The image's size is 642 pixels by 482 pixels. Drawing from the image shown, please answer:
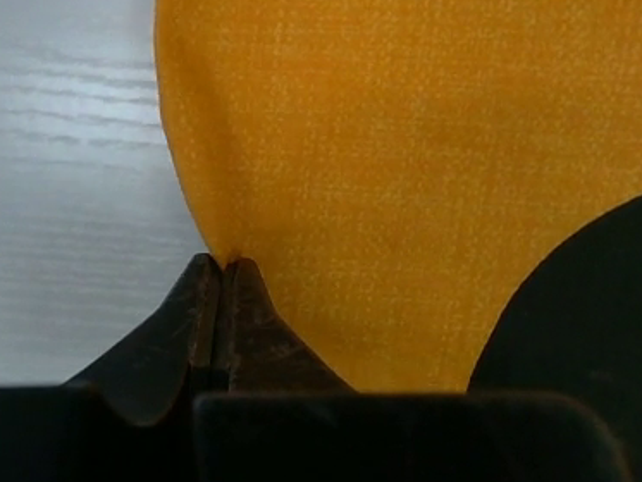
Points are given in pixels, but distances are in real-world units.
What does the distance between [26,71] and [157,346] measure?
8.1 centimetres

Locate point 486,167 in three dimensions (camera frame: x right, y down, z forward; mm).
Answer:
(34, -15, 141)

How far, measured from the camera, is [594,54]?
13.6cm

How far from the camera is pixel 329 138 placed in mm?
138

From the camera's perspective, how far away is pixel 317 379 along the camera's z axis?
8.3 centimetres

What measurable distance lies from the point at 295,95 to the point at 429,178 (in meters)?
0.032

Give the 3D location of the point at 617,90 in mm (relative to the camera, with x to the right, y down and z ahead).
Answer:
(59, -30, 138)

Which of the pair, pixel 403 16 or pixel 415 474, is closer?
pixel 415 474

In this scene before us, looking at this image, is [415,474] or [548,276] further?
[548,276]

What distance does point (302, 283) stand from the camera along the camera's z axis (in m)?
0.146

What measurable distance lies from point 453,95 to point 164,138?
0.061 metres

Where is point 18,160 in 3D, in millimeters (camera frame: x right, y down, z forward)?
(-68, -18, 143)

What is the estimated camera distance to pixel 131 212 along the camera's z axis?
5.74 inches

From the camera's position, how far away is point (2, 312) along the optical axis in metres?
0.151

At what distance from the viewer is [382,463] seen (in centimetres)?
3.3

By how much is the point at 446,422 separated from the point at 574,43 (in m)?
0.120

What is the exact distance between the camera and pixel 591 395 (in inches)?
5.97

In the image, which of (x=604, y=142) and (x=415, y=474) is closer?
(x=415, y=474)

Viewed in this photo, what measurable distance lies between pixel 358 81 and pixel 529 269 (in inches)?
2.10

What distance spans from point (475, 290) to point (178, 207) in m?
0.066

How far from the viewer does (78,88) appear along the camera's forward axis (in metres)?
0.139
